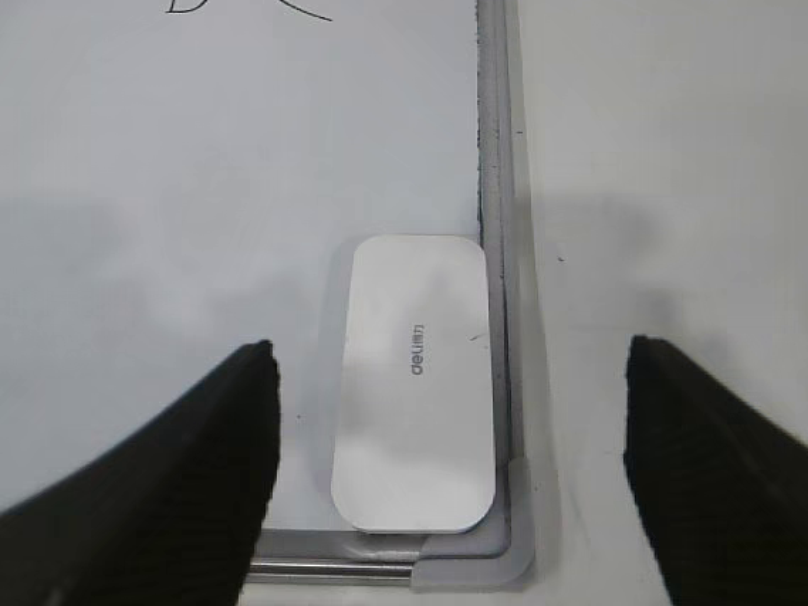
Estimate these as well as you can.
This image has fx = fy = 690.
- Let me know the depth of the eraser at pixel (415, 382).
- 27.5 centimeters.
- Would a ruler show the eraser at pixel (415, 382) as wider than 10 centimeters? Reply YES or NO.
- NO.
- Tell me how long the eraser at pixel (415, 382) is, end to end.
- 12.8 centimeters.
